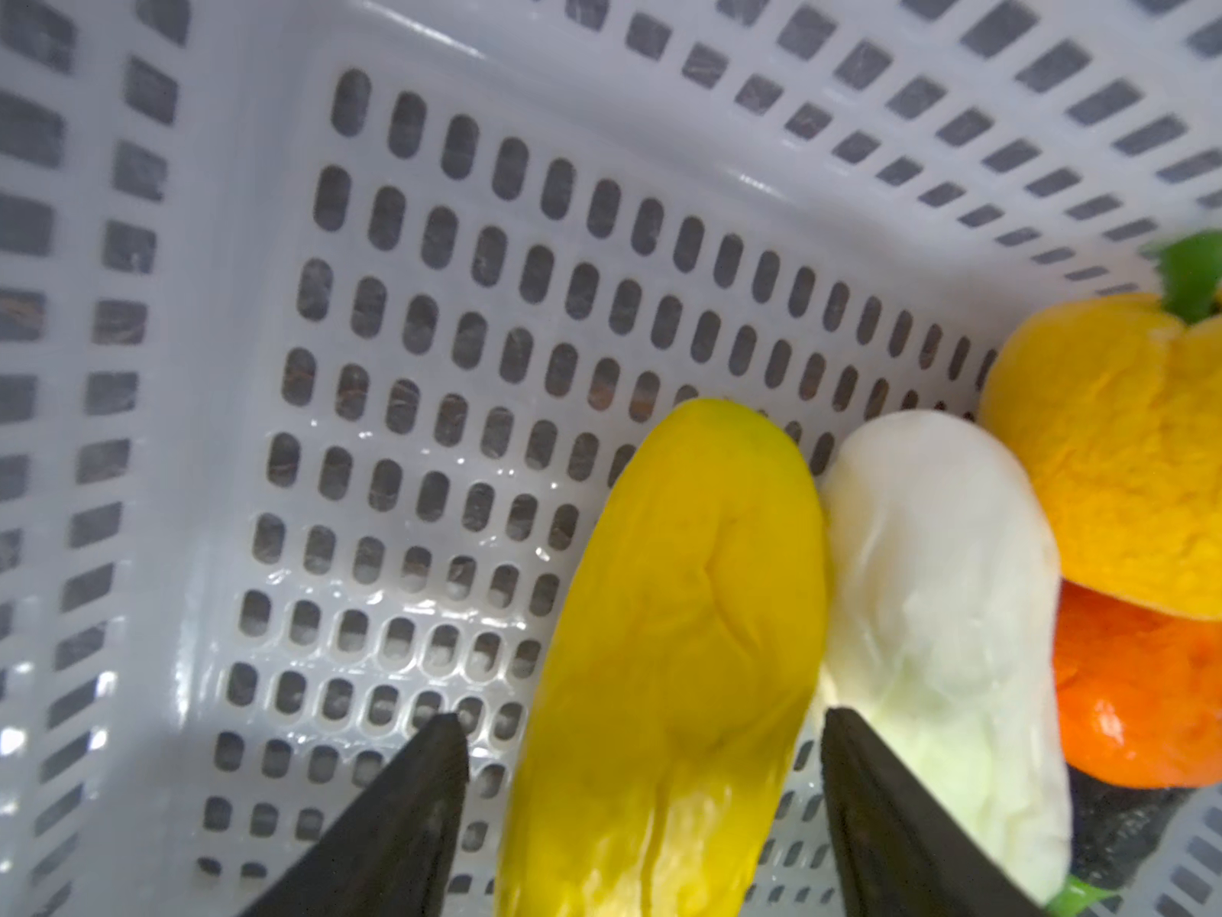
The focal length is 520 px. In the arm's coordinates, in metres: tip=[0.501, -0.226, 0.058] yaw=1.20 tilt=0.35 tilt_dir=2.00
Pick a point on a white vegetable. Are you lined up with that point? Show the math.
White vegetable: at (942, 545)
Going straight down, the gripper lands at: (629, 749)
Offset right in the image ≈ 0.049 m
Offset up in the image ≈ 0.037 m
Image right, in the arm's axes = (cos(yaw), sin(yaw)) = (cos(1.20), sin(1.20)) = (0.362, 0.932)
Image up, in the arm's axes = (-sin(yaw), cos(yaw)) = (-0.932, 0.362)
Move = offset right × image right + offset up × image up = 0.049 × (0.362, 0.932) + 0.037 × (-0.932, 0.362) = (-0.017, 0.059) m
Target = tip + move = (0.501, -0.226) + (-0.017, 0.059) = (0.484, -0.167) m
Distance to move = √((-0.017)² + 0.059²) = 0.061 m
Lined up (within 0.02 m)? 0.061 ≥ 0.02, so no
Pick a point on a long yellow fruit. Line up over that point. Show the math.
Long yellow fruit: at (688, 641)
Going straight down, the gripper lands at: (629, 749)
Offset right in the image ≈ 0.008 m
Offset up in the image ≈ 0.024 m
Image right, in the arm's axes = (cos(yaw), sin(yaw)) = (cos(1.20), sin(1.20)) = (0.362, 0.932)
Image up, in the arm's axes = (-sin(yaw), cos(yaw)) = (-0.932, 0.362)
Move = offset right × image right + offset up × image up = 0.008 × (0.362, 0.932) + 0.024 × (-0.932, 0.362) = (-0.019, 0.016) m
Target = tip + move = (0.501, -0.226) + (-0.019, 0.016) = (0.482, -0.210) m
Distance to move = √((-0.019)² + 0.016²) = 0.025 m
Already lined up (within 0.02 m)? 0.025 ≥ 0.02, so no
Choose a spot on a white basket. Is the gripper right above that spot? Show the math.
White basket: at (851, 176)
Going straight down, the gripper lands at: (629, 749)
Offset right in the image ≈ 0.053 m
Offset up in the image ≈ 0.099 m
Image right, in the arm's axes = (cos(yaw), sin(yaw)) = (cos(1.20), sin(1.20)) = (0.362, 0.932)
Image up, in the arm's axes = (-sin(yaw), cos(yaw)) = (-0.932, 0.362)
Move = offset right × image right + offset up × image up = 0.053 × (0.362, 0.932) + 0.099 × (-0.932, 0.362) = (-0.073, 0.085) m
Target = tip + move = (0.501, -0.226) + (-0.073, 0.085) = (0.428, -0.141) m
Distance to move = √((-0.073)² + 0.085²) = 0.112 m
Lined up (within 0.02 m)? 0.112 ≥ 0.02, so no
